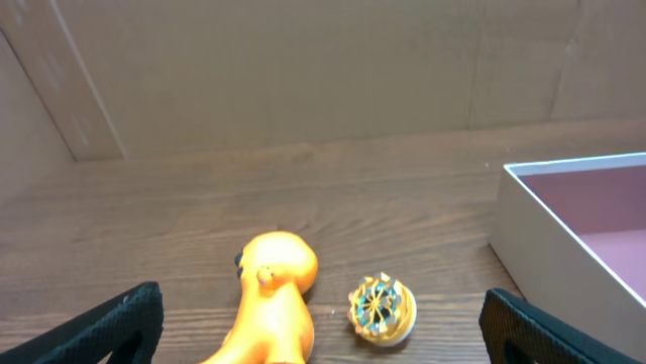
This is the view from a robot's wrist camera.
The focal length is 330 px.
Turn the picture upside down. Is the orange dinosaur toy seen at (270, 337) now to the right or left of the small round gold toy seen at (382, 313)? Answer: Right.
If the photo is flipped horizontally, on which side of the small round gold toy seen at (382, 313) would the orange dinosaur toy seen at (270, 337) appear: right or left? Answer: Right.
